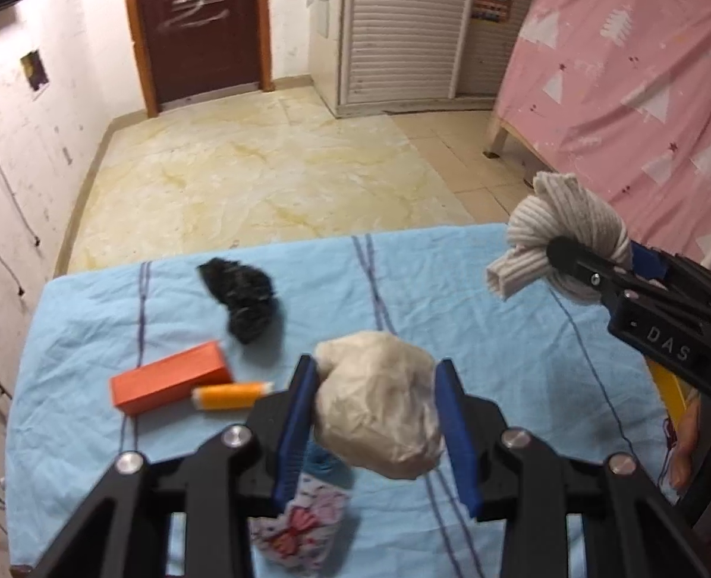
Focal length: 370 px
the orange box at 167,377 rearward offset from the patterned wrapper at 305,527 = 5.3 cm.
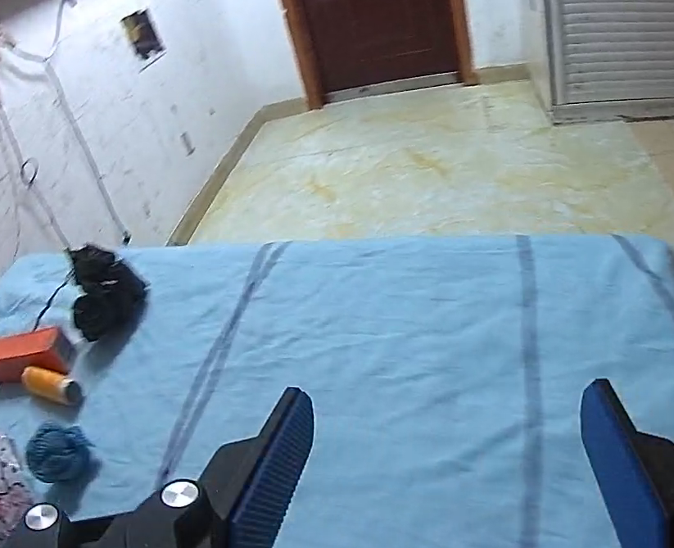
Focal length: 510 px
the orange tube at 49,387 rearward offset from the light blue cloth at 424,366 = 4.7 cm.
